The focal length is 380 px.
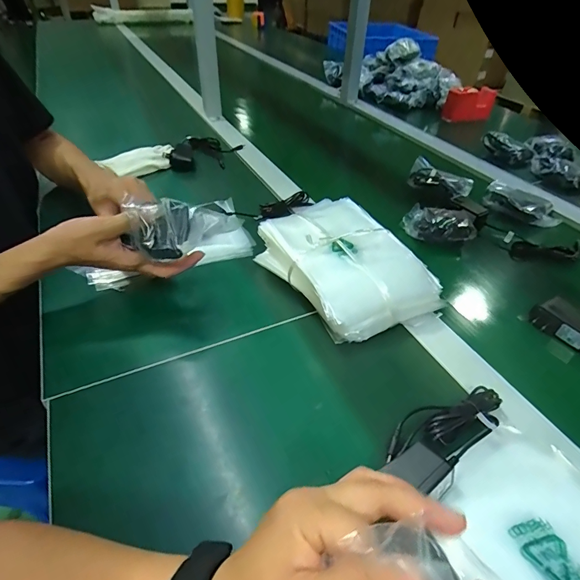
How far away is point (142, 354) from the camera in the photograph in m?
0.44

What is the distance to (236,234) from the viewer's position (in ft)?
1.97

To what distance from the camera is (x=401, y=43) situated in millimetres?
1245

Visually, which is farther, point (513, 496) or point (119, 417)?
point (119, 417)

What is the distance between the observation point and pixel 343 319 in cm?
44.1

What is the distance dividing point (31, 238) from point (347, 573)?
1.478 ft

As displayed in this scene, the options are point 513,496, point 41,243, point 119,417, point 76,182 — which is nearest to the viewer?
point 513,496

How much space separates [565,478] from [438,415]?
4.26 inches

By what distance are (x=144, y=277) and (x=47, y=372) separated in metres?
0.17

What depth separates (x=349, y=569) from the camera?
166mm

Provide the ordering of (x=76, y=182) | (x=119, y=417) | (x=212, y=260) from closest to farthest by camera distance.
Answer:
(x=119, y=417), (x=212, y=260), (x=76, y=182)

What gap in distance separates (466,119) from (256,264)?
3.075 feet

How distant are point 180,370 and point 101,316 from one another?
5.68 inches

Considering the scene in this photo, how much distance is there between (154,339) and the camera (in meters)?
0.46

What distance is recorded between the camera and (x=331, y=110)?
4.844ft

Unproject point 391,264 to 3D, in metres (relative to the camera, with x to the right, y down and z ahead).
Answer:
(0.131, -0.032, 0.493)

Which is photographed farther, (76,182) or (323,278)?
(76,182)

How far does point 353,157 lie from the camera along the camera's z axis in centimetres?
146.5

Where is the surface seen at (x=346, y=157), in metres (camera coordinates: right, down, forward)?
(0.217, -0.507, 1.475)

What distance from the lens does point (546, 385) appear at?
1.676 ft

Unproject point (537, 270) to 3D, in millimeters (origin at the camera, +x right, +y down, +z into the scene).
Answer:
(745, -57, 1159)

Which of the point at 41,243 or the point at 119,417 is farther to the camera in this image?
the point at 41,243

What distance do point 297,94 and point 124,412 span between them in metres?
1.44
